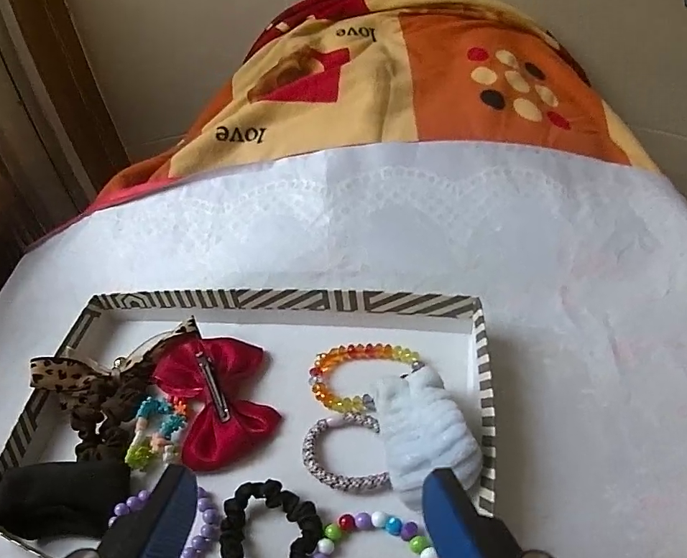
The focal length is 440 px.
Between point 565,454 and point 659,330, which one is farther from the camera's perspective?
point 659,330

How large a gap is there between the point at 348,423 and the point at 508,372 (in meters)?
0.116

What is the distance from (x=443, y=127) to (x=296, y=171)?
147 millimetres

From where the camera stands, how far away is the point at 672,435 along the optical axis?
0.226 metres

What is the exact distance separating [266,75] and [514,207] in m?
0.338

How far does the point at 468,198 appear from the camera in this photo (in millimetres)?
362

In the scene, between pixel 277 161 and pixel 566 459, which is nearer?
pixel 566 459

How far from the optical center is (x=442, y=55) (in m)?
0.490

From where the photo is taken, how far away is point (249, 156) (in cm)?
43.4

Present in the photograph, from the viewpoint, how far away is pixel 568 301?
1.038ft

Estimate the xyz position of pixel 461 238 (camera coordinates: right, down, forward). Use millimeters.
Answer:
(96, -35, 349)

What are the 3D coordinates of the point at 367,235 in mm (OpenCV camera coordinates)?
(20, -36, 358)

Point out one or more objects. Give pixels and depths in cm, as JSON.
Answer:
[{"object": "striped-rim white tray", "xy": [283, 301], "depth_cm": 32.4}, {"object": "orange patterned cloth", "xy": [398, 78], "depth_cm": 46.1}, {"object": "white tablecloth", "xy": [578, 315], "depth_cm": 30.8}]

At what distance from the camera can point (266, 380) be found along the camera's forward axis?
0.981ft

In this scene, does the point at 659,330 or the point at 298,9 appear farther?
the point at 298,9

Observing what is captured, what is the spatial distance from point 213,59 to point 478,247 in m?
0.552

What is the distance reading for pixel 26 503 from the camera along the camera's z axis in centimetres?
20.3

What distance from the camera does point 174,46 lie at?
62.9 centimetres
